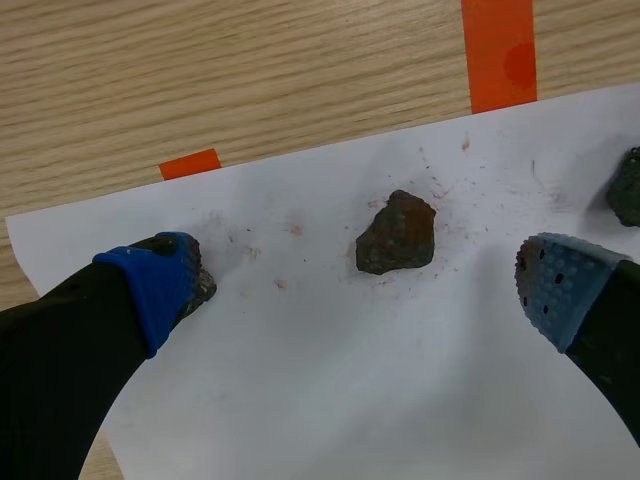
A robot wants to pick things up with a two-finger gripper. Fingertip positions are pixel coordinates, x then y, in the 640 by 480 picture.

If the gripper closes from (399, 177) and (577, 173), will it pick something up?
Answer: No

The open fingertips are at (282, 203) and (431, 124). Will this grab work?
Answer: No

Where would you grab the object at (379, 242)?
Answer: [[322, 269], [464, 194]]

